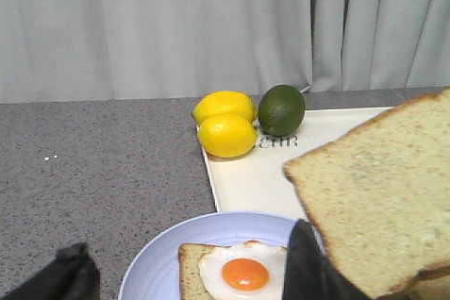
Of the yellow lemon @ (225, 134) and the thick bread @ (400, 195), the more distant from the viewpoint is the yellow lemon.
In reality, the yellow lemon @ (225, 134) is 0.077m wide.
